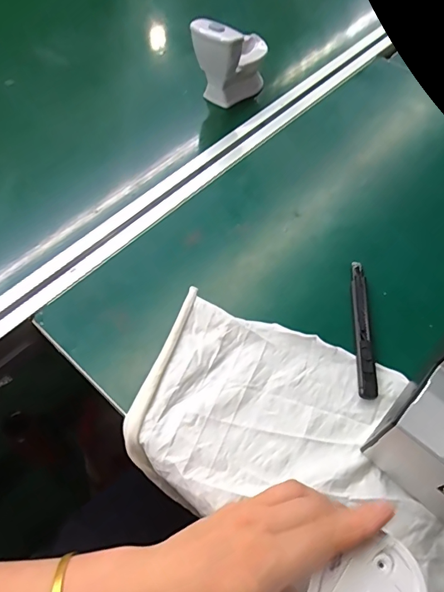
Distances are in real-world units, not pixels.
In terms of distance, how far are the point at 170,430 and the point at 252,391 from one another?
0.07 m

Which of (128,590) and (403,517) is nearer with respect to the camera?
(128,590)

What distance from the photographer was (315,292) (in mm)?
1155

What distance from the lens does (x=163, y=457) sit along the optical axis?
0.34 metres

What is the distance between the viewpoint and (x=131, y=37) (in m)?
1.19

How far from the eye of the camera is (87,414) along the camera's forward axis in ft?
2.90

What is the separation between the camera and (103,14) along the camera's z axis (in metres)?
1.03

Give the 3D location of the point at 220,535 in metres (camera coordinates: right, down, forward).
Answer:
(-0.001, 0.147, 0.268)

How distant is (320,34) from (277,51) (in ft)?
0.90

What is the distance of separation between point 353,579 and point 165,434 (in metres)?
0.16

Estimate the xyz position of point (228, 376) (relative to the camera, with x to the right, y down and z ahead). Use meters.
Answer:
(0.006, 0.069, 0.373)

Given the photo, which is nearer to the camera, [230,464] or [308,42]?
[230,464]

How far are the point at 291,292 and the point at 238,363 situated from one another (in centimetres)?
82.0

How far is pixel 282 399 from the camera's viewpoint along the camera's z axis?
36.2 centimetres

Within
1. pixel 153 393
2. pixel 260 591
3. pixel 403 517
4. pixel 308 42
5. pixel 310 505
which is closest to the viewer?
pixel 260 591

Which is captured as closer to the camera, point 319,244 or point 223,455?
point 223,455

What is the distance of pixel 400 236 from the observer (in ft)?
3.54

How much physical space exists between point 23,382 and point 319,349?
24.34 inches

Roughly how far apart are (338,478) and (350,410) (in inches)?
2.26

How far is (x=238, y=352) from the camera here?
0.38m

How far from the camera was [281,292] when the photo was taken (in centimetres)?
117.6

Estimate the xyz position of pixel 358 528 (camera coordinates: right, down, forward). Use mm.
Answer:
(79, 135, 254)

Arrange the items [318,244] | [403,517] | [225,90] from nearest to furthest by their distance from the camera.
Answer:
[403,517]
[225,90]
[318,244]
